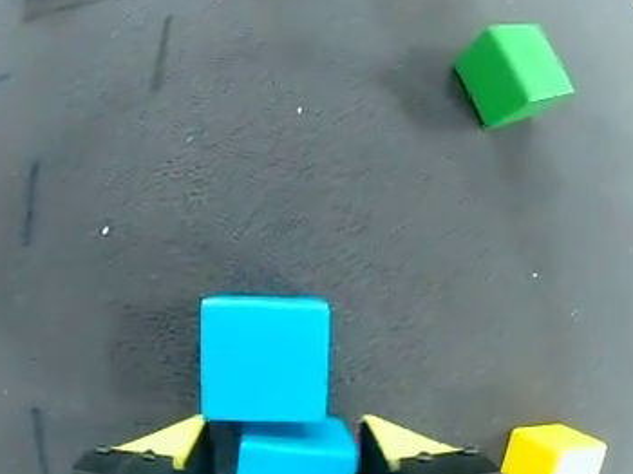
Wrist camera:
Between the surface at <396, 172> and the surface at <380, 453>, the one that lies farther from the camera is the surface at <396, 172>.
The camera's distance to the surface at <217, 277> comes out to 11.3 cm.
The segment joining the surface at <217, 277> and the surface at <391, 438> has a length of 6.9 cm.
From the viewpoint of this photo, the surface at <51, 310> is 10.3 cm away.
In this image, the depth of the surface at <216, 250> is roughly 11.4 cm.
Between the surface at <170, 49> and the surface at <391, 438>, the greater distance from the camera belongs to the surface at <170, 49>.
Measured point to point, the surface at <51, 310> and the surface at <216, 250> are 6.2 cm apart.
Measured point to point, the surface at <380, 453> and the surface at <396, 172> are 8.8 cm apart.
